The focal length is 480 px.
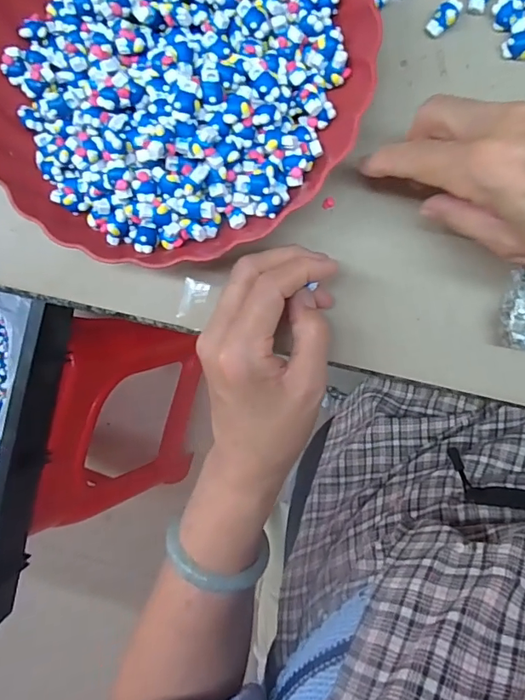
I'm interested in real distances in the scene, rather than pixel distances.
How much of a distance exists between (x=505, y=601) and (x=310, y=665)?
0.308ft

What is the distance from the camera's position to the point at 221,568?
0.299 metres

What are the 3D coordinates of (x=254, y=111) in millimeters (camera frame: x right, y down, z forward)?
(-4, -138, 263)

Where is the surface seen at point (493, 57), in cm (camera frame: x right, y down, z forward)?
(14.1, -17.9, 27.2)

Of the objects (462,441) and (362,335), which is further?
(462,441)

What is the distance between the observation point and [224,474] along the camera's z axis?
282mm

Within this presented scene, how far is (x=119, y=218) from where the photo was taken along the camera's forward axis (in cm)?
28.6

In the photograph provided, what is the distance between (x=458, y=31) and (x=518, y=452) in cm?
28.6

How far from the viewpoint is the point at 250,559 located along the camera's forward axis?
309 millimetres

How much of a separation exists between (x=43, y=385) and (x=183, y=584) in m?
0.347

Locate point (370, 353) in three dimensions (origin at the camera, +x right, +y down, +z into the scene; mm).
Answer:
(68, 1, 298)

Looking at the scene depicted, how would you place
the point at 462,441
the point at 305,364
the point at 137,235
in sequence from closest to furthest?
1. the point at 305,364
2. the point at 137,235
3. the point at 462,441

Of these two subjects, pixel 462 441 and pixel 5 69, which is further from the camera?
pixel 462 441

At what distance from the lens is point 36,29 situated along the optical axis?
0.981ft

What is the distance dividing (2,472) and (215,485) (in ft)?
1.163

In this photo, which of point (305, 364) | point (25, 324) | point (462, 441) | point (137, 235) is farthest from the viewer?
point (25, 324)

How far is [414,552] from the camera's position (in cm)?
25.4

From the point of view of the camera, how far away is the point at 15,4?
0.295 metres

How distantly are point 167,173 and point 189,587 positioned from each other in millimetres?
249

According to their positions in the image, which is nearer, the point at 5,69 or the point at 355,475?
the point at 5,69

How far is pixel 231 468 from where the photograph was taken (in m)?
0.278

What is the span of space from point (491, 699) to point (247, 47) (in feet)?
1.123

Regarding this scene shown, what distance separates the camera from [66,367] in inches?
24.28
